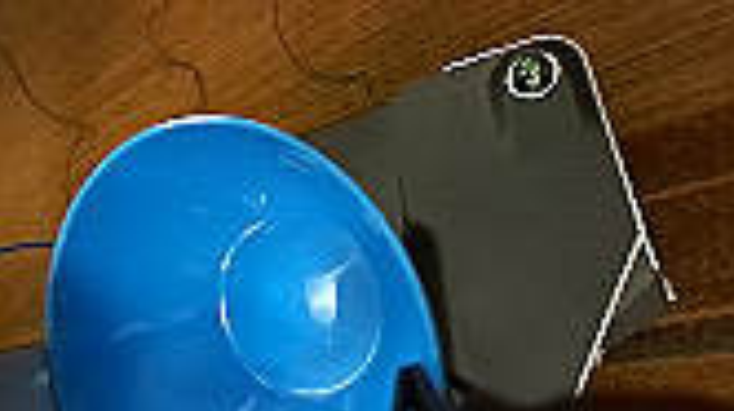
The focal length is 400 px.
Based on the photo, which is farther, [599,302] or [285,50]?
[285,50]

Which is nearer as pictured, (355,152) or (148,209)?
(148,209)

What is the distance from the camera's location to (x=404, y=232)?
47.6cm

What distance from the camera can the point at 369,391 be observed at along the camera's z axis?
0.166m

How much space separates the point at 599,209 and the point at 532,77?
16.3 centimetres

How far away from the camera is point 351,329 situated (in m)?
0.170

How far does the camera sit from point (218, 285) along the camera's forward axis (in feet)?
0.634

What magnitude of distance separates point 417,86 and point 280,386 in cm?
42.5

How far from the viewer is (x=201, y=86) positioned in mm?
960

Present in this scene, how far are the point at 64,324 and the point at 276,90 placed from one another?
0.775 meters

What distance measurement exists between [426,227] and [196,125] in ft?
1.146

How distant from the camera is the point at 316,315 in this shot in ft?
0.587

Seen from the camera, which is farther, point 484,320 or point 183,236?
point 484,320

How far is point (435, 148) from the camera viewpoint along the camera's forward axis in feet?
1.592

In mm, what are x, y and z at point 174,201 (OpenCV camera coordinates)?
(-83, -2, 172)

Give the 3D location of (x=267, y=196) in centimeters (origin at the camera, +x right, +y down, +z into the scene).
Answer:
(-4.4, -0.4, 17.7)

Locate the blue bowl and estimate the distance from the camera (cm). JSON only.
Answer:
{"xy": [240, 276], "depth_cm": 19.4}

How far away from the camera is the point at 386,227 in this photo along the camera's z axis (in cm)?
13.5
